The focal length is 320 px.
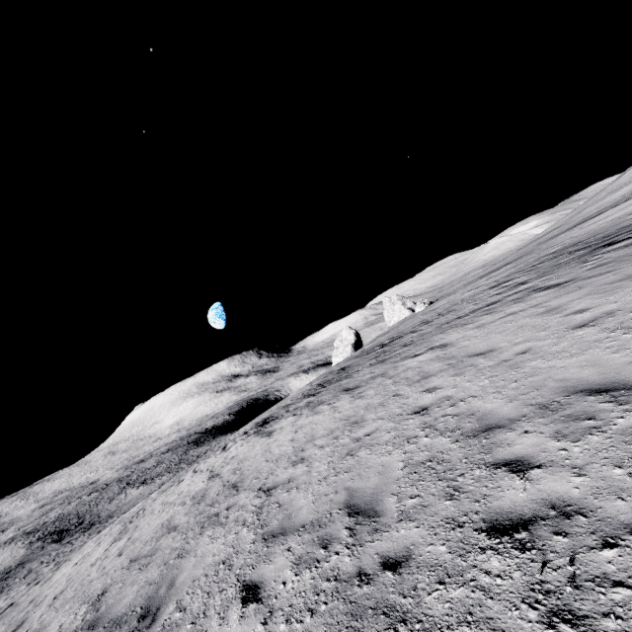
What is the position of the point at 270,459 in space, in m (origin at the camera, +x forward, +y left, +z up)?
(10.21, 1.48, -4.64)

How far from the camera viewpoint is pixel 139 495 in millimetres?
70812

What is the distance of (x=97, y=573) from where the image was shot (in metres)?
9.05

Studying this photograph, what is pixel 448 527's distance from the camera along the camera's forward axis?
12.5 feet

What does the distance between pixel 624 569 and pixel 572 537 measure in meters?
0.45

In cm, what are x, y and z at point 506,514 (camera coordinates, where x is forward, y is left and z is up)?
(355, -214, -224)

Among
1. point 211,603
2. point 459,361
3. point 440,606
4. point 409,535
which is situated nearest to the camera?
point 440,606

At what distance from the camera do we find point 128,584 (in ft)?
23.0

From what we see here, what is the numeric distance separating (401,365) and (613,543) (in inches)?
385

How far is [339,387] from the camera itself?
15.2m

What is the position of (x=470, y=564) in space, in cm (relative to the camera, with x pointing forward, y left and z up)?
(321, -157, -253)

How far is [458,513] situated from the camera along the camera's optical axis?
12.9 ft

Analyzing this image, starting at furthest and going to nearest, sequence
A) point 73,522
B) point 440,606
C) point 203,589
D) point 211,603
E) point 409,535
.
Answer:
point 73,522 > point 203,589 > point 211,603 > point 409,535 > point 440,606

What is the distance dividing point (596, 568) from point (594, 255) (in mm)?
14592

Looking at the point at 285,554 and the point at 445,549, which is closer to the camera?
the point at 445,549

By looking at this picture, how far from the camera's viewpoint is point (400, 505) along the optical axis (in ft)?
15.3

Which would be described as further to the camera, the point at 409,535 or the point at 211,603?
the point at 211,603

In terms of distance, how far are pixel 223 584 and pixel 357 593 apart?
2748mm

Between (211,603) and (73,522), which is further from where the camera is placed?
(73,522)

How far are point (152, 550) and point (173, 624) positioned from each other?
14.0 feet

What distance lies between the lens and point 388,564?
148 inches

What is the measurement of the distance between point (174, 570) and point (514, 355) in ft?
29.0

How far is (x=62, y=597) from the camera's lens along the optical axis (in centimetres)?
876
